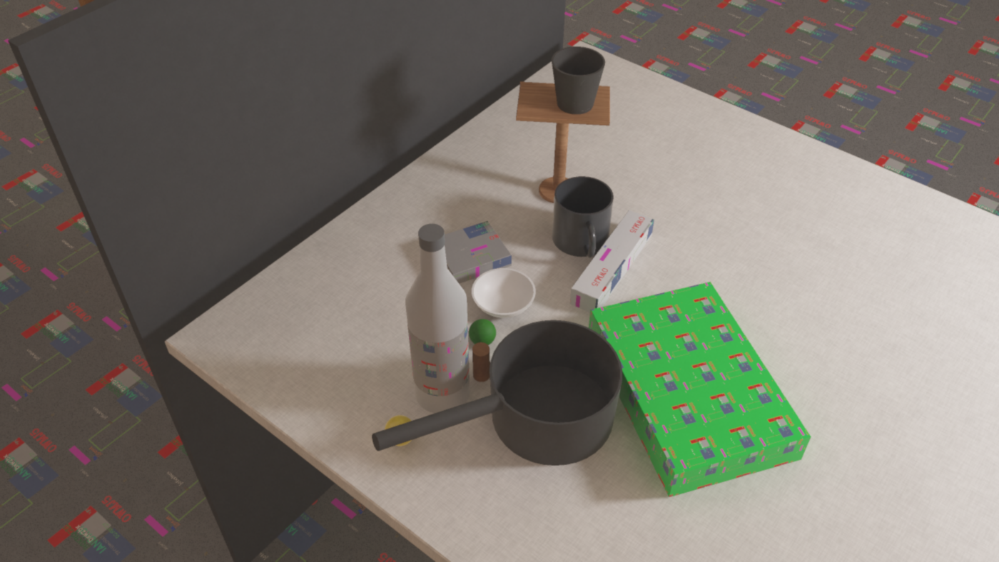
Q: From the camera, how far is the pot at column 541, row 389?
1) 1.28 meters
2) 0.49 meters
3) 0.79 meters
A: 1) 1.28 meters
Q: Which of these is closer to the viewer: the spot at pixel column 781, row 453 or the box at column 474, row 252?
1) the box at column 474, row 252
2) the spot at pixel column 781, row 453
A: 2) the spot at pixel column 781, row 453
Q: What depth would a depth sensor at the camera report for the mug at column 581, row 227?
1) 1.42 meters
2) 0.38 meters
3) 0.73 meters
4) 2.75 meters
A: 1) 1.42 meters
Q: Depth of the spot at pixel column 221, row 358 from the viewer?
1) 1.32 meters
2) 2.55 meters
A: 1) 1.32 meters
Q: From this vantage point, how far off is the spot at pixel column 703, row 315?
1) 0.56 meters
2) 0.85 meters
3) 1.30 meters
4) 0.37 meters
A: 3) 1.30 meters
